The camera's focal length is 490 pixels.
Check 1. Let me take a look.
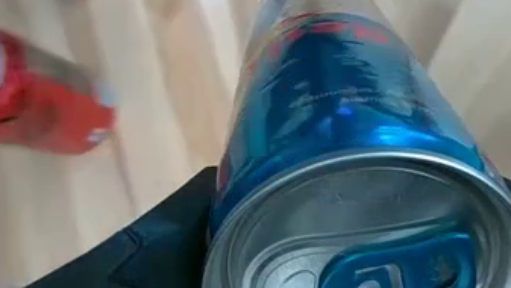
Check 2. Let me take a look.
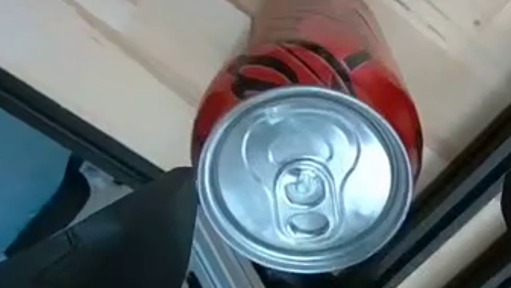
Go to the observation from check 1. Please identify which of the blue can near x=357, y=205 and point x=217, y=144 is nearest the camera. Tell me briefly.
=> Pretty sure it's the blue can near x=357, y=205.
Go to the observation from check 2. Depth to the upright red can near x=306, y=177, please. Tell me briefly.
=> About 12.4 cm.
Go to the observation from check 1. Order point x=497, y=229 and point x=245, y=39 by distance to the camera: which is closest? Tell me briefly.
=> Point x=497, y=229 is nearer.
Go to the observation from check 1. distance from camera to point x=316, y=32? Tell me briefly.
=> That's 10.6 cm.
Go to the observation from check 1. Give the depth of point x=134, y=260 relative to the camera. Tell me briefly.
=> 6.9 cm or so.
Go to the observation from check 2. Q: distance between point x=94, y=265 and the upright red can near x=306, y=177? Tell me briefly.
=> I get 6.5 cm.
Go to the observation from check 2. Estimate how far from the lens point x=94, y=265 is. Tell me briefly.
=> The camera is 7.0 cm from point x=94, y=265.
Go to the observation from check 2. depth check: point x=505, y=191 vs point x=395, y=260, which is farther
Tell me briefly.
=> My answer is point x=395, y=260.
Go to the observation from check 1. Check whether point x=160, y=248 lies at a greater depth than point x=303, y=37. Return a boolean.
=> false
